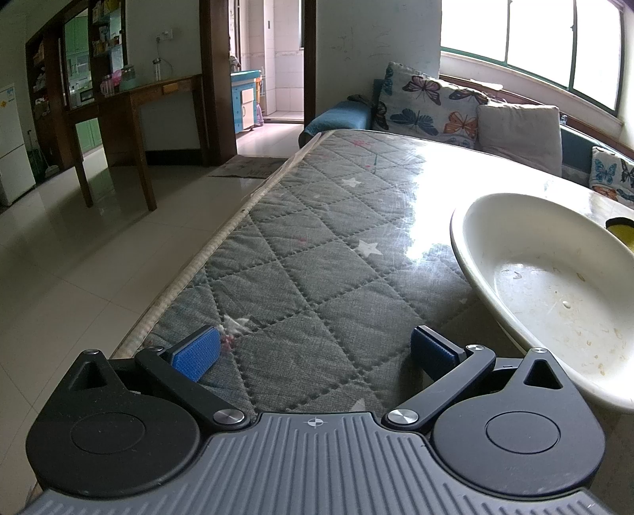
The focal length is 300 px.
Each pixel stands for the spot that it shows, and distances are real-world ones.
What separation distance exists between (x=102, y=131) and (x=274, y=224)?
3.12 m

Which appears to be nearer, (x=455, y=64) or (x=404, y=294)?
(x=404, y=294)

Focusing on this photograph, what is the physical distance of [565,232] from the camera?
19.9 centimetres

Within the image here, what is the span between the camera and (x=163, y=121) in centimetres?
200.4

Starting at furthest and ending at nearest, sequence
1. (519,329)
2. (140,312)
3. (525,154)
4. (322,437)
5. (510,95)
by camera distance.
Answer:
(510,95), (525,154), (140,312), (519,329), (322,437)

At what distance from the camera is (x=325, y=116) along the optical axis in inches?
45.62

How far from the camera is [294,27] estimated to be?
2.92m

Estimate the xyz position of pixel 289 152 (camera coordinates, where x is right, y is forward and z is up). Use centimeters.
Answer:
(-21.7, 234.3, 89.7)

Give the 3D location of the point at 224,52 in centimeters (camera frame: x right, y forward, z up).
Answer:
(-69.4, 175.3, 157.6)

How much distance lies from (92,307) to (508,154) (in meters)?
2.21

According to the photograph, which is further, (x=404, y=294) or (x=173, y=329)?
(x=404, y=294)

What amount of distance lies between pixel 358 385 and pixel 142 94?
1.79 meters

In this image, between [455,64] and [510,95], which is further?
[455,64]

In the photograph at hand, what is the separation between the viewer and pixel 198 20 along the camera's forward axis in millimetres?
1467

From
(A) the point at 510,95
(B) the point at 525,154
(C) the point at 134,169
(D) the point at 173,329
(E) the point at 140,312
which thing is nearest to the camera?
(D) the point at 173,329

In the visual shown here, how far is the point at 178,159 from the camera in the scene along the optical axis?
220.0 centimetres

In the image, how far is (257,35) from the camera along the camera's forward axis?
3.02m

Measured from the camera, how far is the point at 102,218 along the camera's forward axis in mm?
1579

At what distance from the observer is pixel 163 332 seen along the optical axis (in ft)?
0.51

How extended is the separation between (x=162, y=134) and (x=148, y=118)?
0.21 m

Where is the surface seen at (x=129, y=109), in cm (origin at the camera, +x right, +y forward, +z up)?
(-101.1, 121.6, 82.0)

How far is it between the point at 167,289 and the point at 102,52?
327.8 cm

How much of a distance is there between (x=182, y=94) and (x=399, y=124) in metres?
1.61
